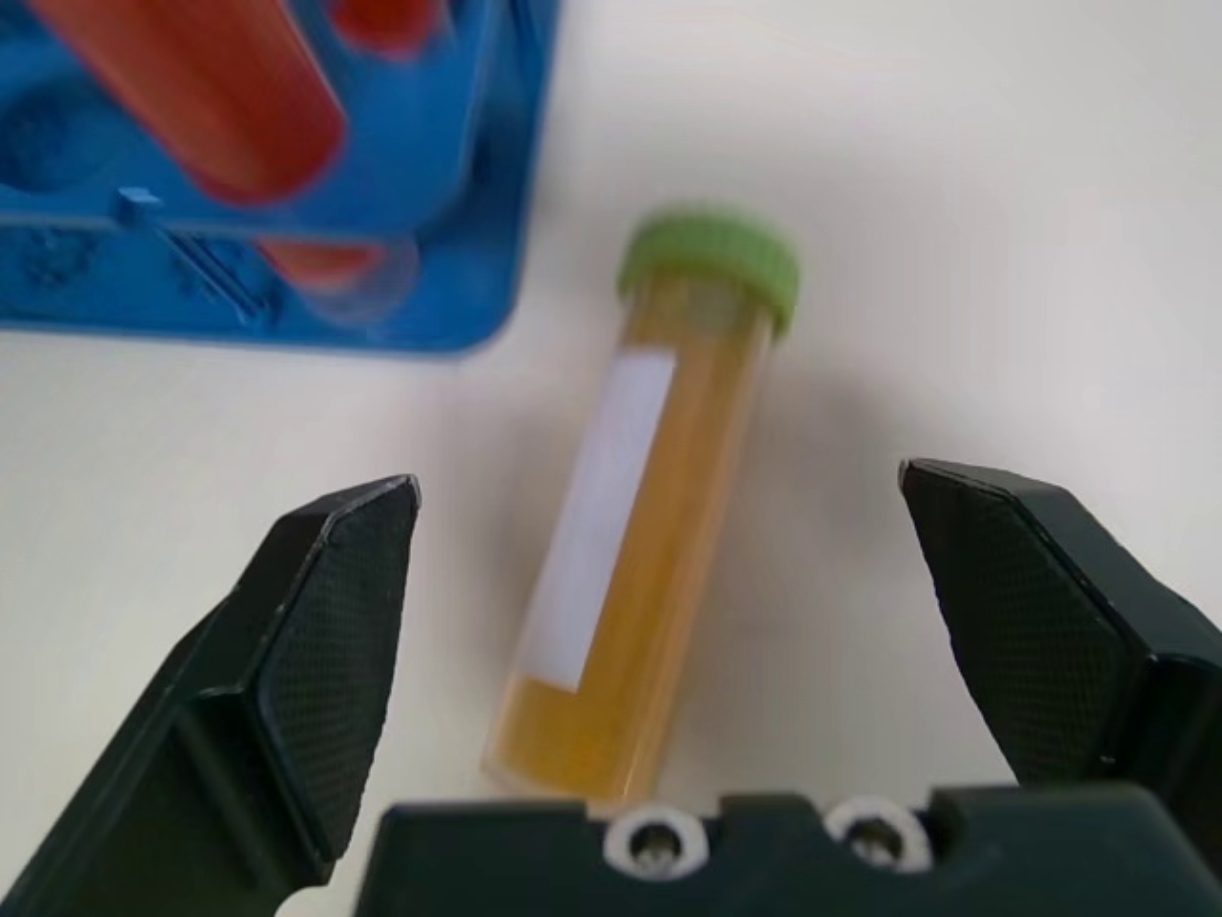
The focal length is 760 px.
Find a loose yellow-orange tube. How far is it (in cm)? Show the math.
Position in the image: (642, 556)
Edges: (570, 485), (719, 528)
Size in pixels = sqrt((719 - 570)^2 + (528 - 485)^2) = 155 px
Real size ≈ 2.6 cm
Distance from the camera = focal length * real size / size in pixels = 760 * 2.6 / 155 = 12.7 cm
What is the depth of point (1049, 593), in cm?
7.2
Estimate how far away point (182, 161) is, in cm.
10.9
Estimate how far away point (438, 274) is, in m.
0.16
